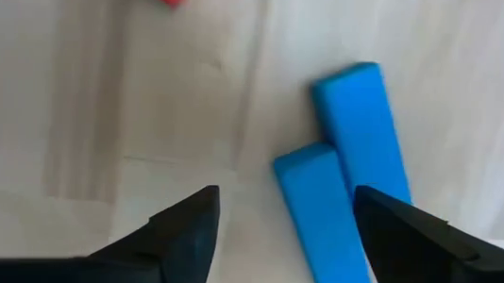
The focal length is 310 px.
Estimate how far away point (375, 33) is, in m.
0.12
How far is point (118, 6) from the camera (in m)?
0.10
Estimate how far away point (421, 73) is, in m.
0.13
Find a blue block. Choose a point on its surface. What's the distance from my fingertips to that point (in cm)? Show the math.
Where the fingertips would meet: pixel (290, 196), depth: about 10.9 cm
Blue block: pixel (348, 94), depth: about 10.9 cm
Ahead = object depth - fingertip depth = 10.9 - 10.9 = 0.0 cm
Right of the fingertips: about 2.1 cm
Down from the fingertips: about -3.6 cm
Total distance = sqrt(ahead^2 + right^2 + down^2) = sqrt(0.0^2 + 2.1^2 + (-3.6)^2) = 4.2 cm
